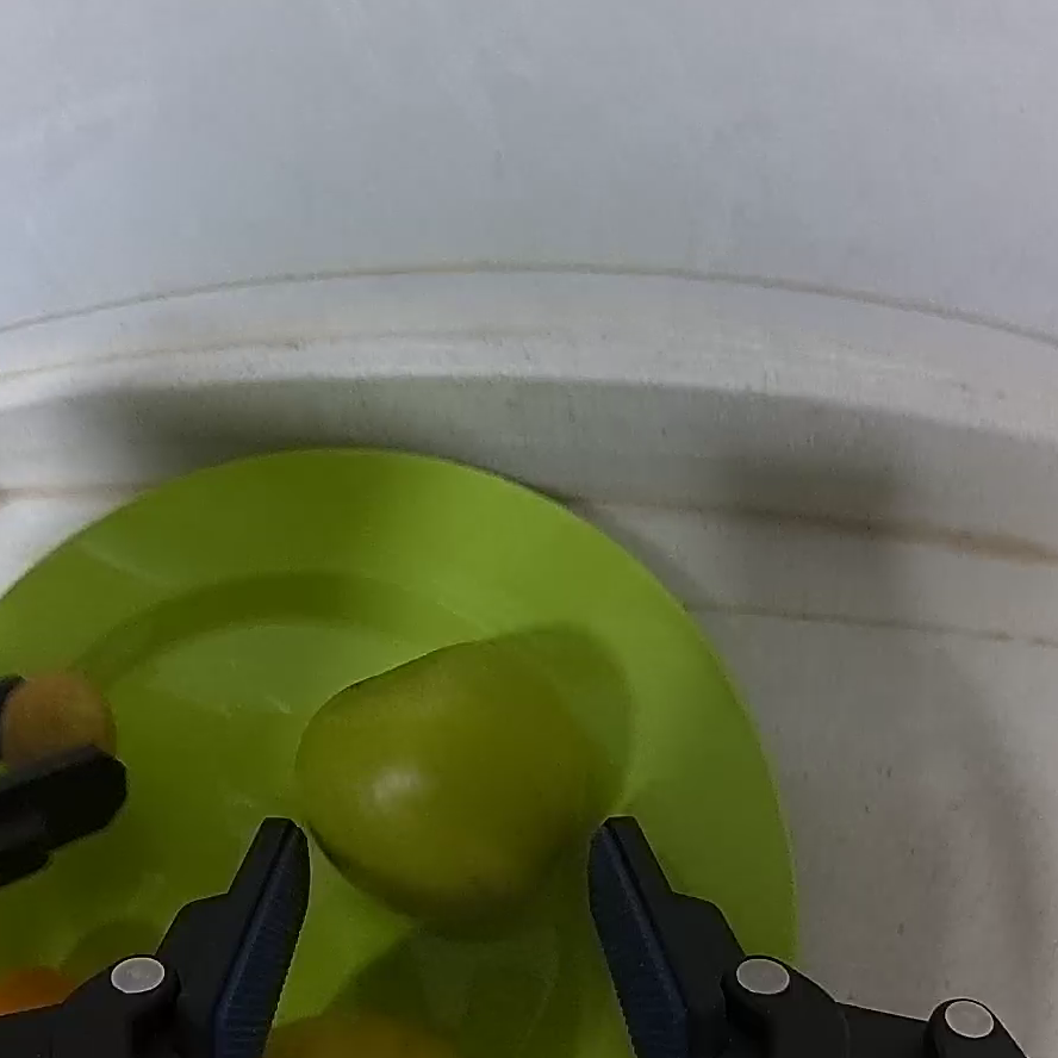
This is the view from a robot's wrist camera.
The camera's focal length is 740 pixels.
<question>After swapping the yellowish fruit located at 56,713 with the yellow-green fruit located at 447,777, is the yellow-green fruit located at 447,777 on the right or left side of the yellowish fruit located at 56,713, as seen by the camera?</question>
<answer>Left.</answer>
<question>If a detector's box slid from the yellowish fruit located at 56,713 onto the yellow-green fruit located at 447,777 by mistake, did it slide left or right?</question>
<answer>Right.</answer>
